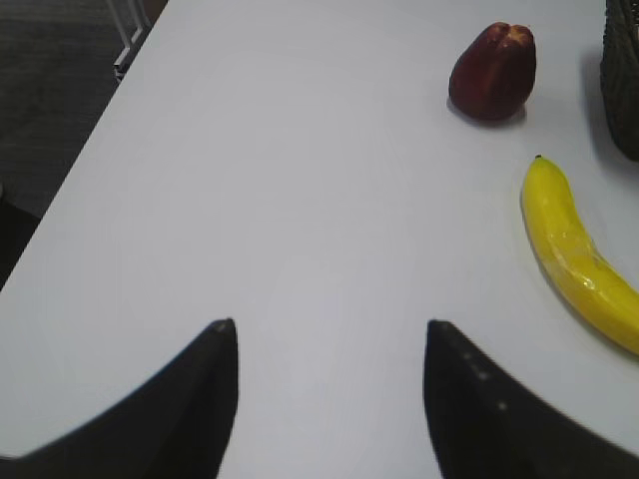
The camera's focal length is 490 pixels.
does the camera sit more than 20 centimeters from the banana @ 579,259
yes
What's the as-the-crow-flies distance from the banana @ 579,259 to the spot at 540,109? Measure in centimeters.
Somewhere around 20.6 centimeters.
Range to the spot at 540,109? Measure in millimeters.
Somewhere near 478 millimeters.
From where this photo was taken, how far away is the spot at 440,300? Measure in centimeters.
The spot at 440,300 sits about 34.7 centimeters away.
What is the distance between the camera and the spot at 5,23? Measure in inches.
Roughly 91.7 inches from the viewpoint.
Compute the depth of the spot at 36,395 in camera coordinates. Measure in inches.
The depth is 12.7 inches.
